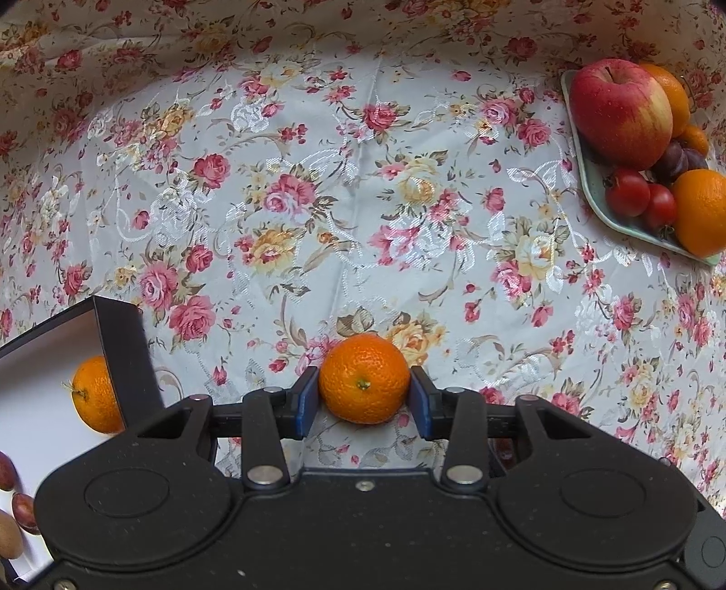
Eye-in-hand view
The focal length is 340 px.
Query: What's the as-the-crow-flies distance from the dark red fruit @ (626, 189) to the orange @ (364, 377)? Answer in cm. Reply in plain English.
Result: Around 19.7 centimetres, point to point.
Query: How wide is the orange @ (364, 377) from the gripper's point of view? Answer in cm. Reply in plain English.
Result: Somewhere near 3.7 centimetres.
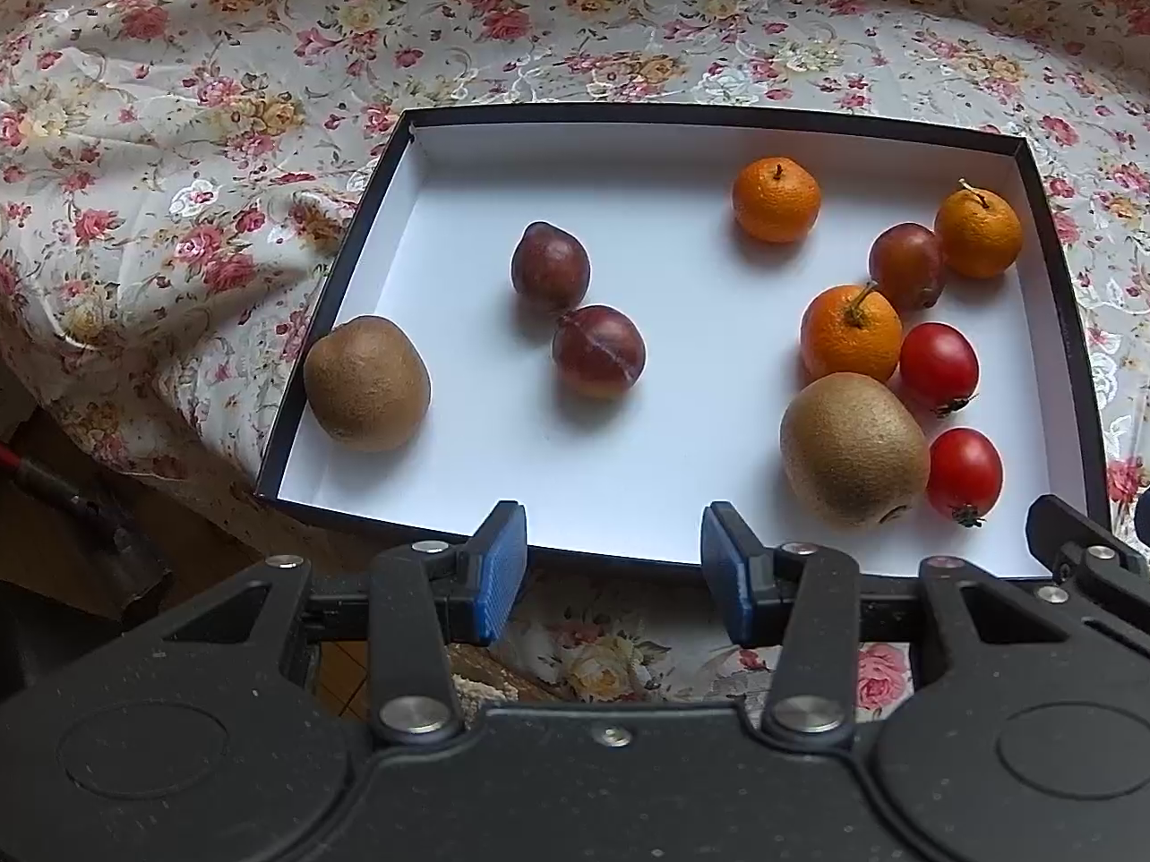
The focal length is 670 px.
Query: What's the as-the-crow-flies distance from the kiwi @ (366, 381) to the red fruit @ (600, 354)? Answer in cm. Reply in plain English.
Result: Around 9.2 centimetres, point to point.
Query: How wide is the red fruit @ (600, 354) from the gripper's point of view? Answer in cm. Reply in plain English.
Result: Somewhere near 3.7 centimetres.
